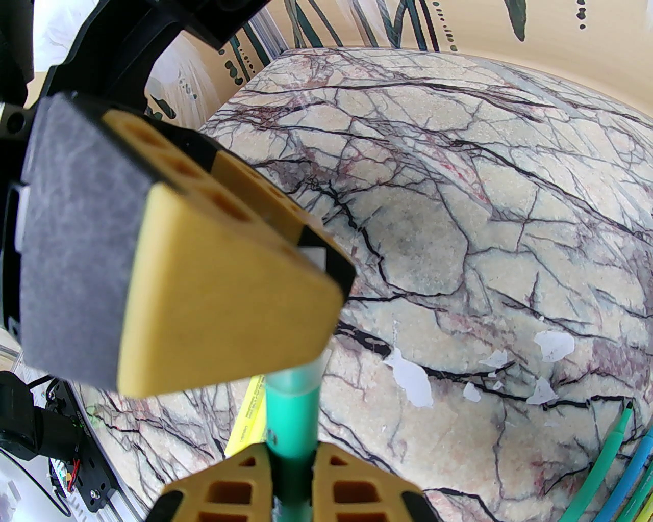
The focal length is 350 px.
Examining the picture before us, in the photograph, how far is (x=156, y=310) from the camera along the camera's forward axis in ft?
0.148

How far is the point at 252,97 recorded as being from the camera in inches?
21.30

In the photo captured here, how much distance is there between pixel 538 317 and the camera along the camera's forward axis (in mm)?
201

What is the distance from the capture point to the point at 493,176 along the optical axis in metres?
0.276

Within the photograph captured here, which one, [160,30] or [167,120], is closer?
[160,30]

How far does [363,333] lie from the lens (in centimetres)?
25.8

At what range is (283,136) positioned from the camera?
0.436m

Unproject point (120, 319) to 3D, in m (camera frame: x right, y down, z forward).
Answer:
(-0.026, 0.008, 0.046)

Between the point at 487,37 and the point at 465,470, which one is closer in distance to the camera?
the point at 465,470

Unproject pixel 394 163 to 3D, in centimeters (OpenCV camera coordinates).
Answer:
(10.3, -10.4, 33.3)

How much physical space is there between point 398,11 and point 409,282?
46.0cm

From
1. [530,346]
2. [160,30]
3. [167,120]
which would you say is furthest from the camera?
[167,120]

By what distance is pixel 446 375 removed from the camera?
0.215m

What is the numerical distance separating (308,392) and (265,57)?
0.775 metres

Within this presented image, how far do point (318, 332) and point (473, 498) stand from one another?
207 mm

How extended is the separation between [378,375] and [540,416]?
0.426ft

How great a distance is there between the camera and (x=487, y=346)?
0.211 metres

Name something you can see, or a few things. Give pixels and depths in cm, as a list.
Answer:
- green pen [291,413]: 8.1 cm
